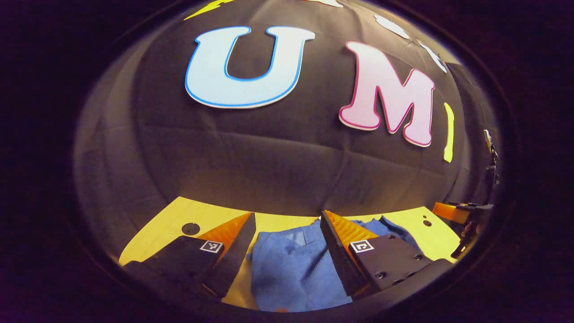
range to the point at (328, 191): 15.5 inches
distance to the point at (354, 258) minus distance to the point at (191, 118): -8.9 inches
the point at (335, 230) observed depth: 4.0 inches
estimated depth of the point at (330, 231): 4.2 inches
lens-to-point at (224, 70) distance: 9.8 inches
